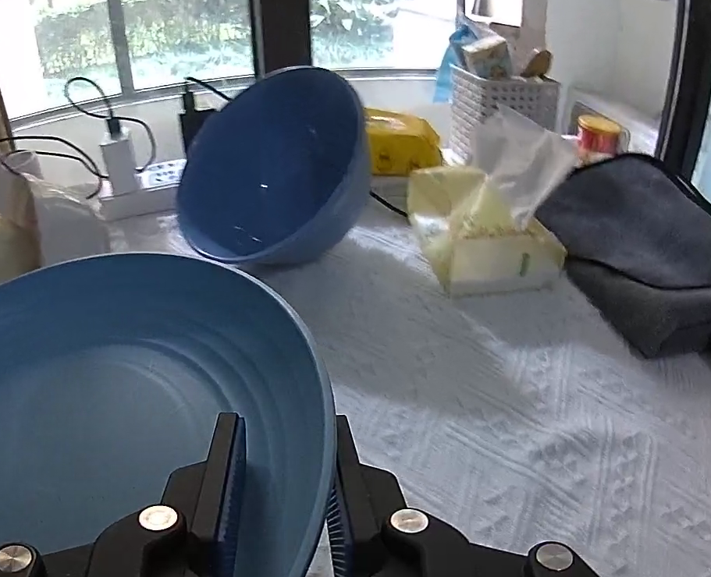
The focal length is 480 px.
Between the spot at 344,154 and the spot at 350,366, the one that comes first in depth is the spot at 350,366.
The distance from the camera to the spot at 300,170 is 405 mm.
Between the spot at 516,269 and the spot at 358,559, the nearer to the camera turns out to be the spot at 358,559.
The spot at 302,277 appears at a camera distance of 360 mm.
The depth of the spot at 317,112 is 368 mm.
